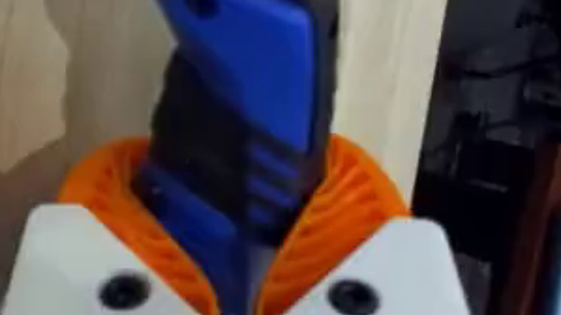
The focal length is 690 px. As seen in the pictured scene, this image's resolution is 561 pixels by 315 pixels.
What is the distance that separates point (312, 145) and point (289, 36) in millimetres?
24

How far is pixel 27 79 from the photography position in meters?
0.208

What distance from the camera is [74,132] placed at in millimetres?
229

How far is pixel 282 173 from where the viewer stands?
149mm

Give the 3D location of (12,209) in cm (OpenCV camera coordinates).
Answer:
(-8.7, 1.7, 21.8)

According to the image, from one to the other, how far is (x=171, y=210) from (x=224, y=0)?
0.165 feet

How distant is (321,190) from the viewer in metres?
0.151

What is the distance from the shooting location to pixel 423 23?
0.400 meters

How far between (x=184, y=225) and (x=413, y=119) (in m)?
0.297

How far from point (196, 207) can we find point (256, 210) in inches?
0.56

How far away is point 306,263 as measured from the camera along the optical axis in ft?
0.448

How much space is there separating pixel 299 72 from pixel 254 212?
0.112 feet

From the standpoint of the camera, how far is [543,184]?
907mm

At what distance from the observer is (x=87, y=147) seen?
0.774 feet

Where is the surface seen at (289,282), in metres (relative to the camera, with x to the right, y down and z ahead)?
(0.002, 0.023, 0.133)

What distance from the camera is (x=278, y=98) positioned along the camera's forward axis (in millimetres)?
142

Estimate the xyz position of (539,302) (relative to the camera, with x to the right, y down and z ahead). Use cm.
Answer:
(32.8, 18.4, 93.2)
